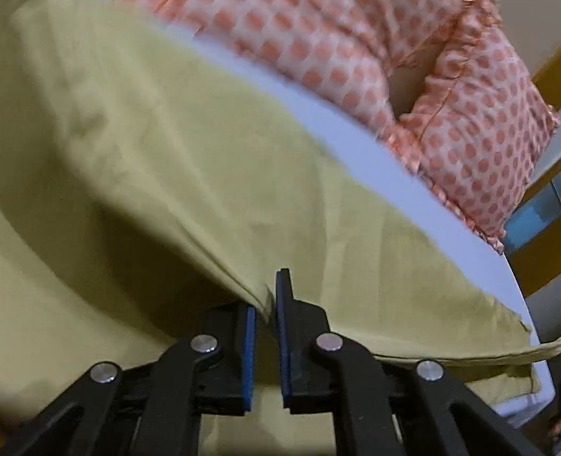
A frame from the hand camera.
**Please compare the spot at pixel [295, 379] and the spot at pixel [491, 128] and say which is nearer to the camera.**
spot at pixel [295, 379]

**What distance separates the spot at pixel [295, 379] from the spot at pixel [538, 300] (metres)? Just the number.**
2.10

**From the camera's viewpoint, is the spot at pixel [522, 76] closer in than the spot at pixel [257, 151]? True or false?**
False.

